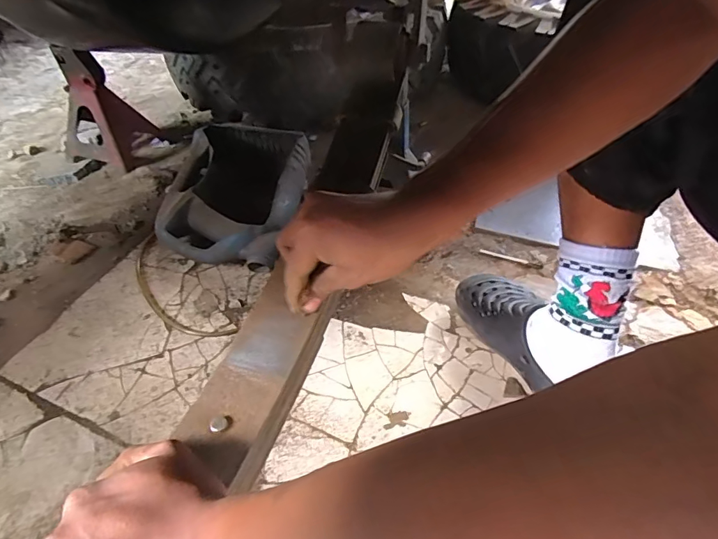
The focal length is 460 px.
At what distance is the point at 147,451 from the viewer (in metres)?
0.306

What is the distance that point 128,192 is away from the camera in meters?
0.963

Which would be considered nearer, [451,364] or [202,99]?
[451,364]

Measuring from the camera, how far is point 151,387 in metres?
0.655

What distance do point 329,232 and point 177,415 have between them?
0.419 m

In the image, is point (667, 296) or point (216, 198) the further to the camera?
point (216, 198)

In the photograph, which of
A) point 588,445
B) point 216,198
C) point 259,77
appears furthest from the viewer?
point 259,77

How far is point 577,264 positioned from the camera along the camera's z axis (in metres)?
0.527

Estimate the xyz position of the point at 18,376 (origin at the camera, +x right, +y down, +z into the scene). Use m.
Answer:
(-0.492, 0.155, 0.666)

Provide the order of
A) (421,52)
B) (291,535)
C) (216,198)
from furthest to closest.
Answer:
1. (216,198)
2. (421,52)
3. (291,535)

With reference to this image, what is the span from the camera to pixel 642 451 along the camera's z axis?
3.06 inches

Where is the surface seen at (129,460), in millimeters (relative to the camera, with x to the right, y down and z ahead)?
(-152, 127, 306)

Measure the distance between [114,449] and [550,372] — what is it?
0.568 metres

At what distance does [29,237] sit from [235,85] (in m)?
0.528

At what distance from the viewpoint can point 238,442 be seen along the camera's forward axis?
1.105ft

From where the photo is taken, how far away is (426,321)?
73.9 centimetres

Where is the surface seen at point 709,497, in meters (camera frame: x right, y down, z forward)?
(0.051, 0.033, 0.067)

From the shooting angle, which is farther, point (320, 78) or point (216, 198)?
point (320, 78)

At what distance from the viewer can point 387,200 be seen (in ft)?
1.191

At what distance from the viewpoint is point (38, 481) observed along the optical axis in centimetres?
56.2

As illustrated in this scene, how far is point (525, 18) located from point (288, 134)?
0.615 meters

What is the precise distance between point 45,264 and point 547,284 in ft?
2.875

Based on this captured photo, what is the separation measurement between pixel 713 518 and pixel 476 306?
0.633 meters
